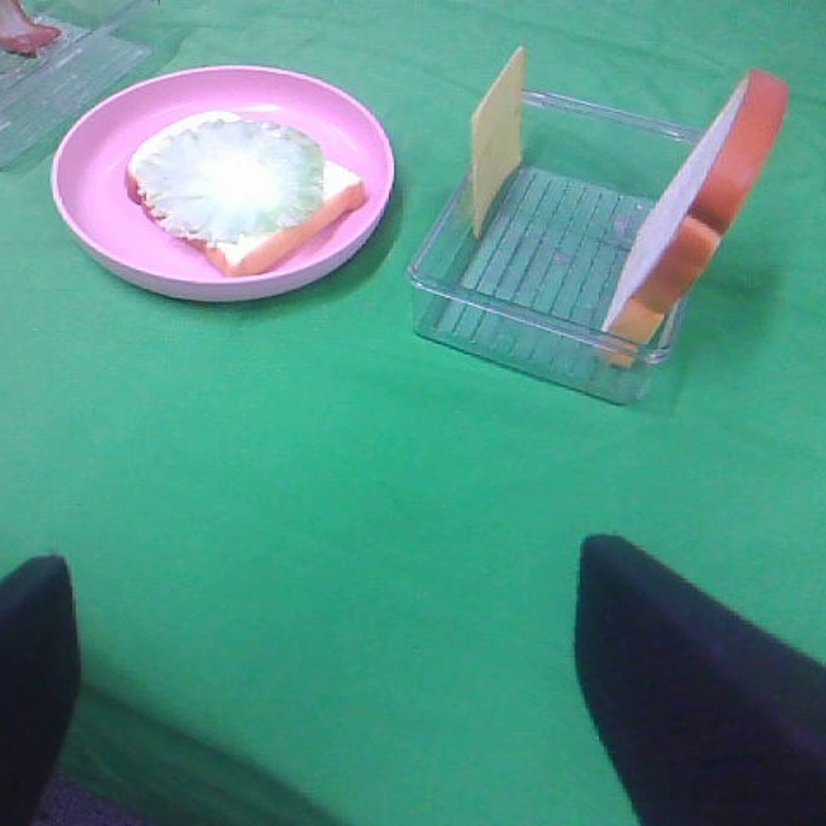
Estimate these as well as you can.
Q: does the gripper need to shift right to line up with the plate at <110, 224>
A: no
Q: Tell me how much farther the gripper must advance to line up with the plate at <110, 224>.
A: 41.8 cm
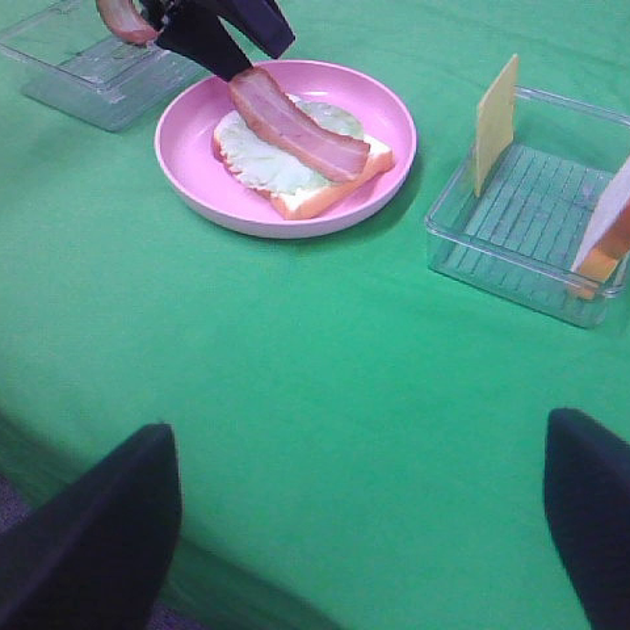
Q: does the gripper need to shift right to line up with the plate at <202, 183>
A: no
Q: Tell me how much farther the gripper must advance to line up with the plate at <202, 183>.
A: 40.9 cm
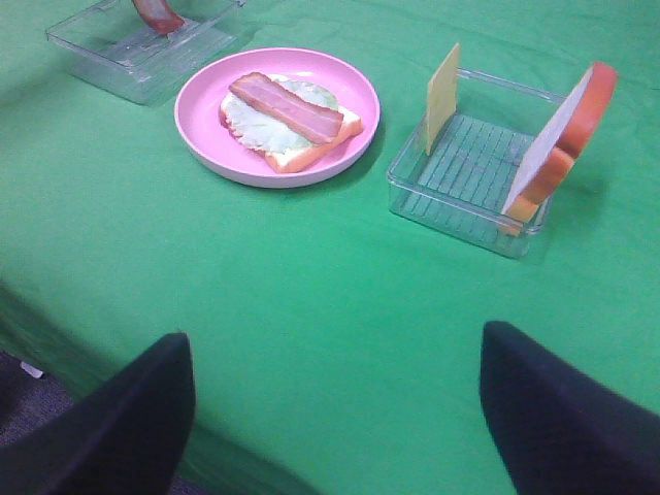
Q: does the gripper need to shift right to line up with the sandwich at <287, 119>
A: no
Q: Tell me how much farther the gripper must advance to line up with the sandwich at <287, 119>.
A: 40.6 cm
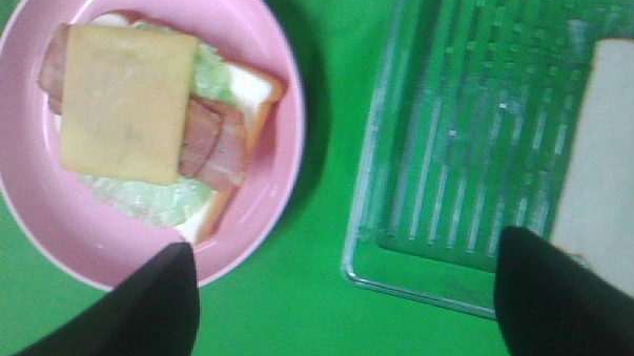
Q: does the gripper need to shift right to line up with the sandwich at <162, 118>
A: no
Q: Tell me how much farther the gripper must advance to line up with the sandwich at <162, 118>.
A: 18.4 cm
